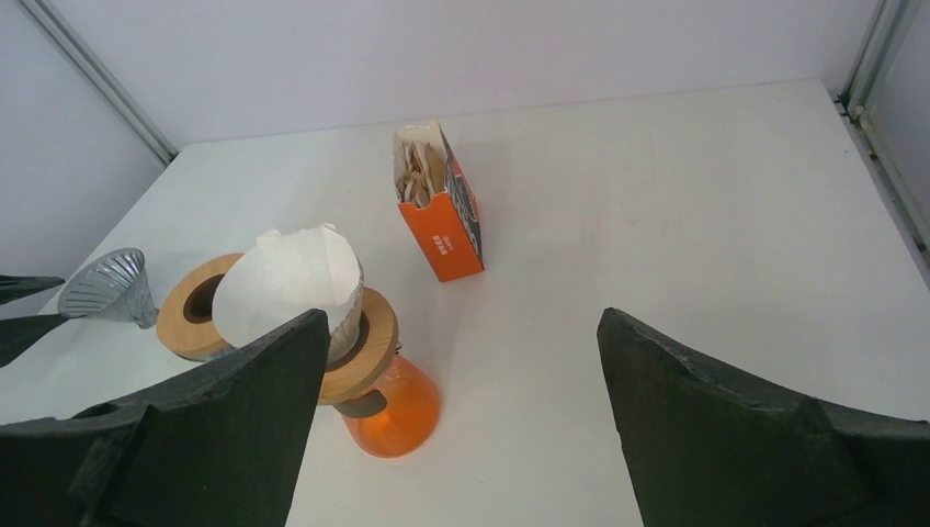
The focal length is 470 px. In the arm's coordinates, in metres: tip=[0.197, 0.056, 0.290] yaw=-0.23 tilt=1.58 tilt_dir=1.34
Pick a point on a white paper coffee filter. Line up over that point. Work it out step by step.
White paper coffee filter: pixel (295, 275)
Spot straight below the gripper: (552, 514)
Error right in the picture ~ -0.144 m
Error up in the picture ~ 0.117 m
Picture right, in the arm's axes = (cos(yaw), sin(yaw)) = (cos(-0.23), sin(-0.23)) = (0.974, -0.228)
Picture up, in the arm's axes = (-sin(yaw), cos(yaw)) = (0.228, 0.974)
Move = error right * picture right + error up * picture up = -0.144 * (0.974, -0.228) + 0.117 * (0.228, 0.974) = (-0.114, 0.147) m
Target = tip + move = (0.197, 0.056) + (-0.114, 0.147) = (0.083, 0.203) m
Distance to move = sqrt((-0.114)**2 + 0.147**2) = 0.186 m
Already lined up (within 0.02 m)? 0.186 >= 0.02, so no
